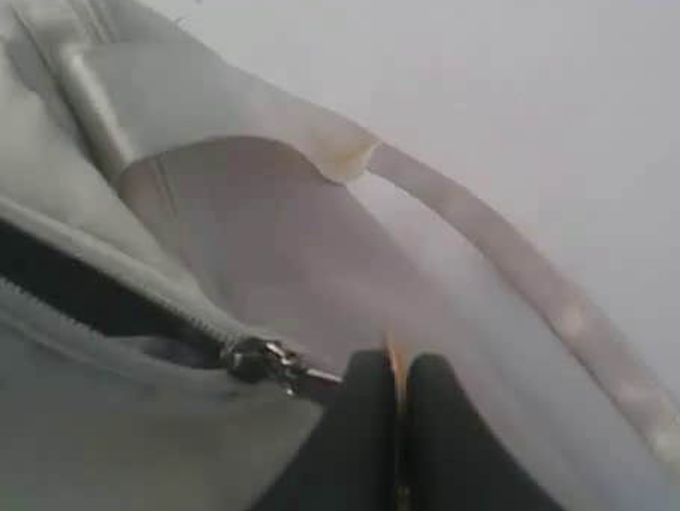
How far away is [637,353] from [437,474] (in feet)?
0.798

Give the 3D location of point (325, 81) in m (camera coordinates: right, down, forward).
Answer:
(-0.008, -0.087, 0.365)

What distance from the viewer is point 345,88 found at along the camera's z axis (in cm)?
36.1

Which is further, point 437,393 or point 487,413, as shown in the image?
point 487,413

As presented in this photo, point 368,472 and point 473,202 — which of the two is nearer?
point 368,472

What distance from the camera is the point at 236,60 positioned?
38.0 cm

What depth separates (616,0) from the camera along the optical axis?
339 mm

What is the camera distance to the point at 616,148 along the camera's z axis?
1.054ft

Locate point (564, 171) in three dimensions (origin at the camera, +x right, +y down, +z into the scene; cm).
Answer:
(10.1, -3.8, 32.4)

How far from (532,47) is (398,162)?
85 mm

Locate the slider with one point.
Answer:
(263, 363)

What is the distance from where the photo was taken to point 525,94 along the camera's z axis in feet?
1.108

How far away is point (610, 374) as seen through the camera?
299 millimetres

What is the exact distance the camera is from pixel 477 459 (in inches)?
3.34

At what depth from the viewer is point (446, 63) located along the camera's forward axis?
35.1 cm

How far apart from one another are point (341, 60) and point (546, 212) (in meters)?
0.128

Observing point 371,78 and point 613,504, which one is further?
point 371,78

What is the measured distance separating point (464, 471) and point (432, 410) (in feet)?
0.049
